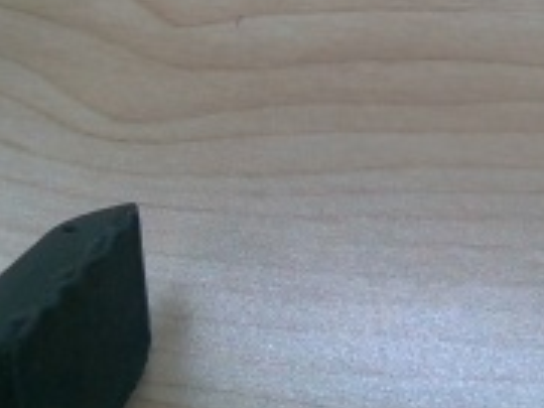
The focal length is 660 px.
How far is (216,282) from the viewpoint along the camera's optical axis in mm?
112

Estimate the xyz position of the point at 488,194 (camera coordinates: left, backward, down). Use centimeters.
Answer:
(-3.9, -11.5, -0.2)

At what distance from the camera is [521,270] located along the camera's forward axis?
0.11m

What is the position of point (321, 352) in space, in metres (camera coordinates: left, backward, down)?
(-0.008, -0.105, 0.024)

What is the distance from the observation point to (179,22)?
0.461ft

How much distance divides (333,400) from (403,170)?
43 mm

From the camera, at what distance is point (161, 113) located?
0.426 feet

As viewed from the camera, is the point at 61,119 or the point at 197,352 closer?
the point at 197,352

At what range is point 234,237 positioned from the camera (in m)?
0.12

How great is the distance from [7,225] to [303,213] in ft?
0.17

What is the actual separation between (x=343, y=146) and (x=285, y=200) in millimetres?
15

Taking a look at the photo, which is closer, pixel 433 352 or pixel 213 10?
pixel 433 352

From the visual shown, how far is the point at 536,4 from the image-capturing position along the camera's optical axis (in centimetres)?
13.5

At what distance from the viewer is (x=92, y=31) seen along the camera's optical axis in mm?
141

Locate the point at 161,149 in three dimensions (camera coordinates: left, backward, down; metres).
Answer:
(0.020, -0.126, -0.010)

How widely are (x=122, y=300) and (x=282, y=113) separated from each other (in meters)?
0.06

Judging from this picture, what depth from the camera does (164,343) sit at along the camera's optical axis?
0.11 meters

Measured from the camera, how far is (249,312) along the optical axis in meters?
0.11

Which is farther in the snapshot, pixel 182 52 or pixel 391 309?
pixel 182 52

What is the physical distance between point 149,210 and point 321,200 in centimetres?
3.1

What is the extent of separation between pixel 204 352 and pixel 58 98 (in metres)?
0.06
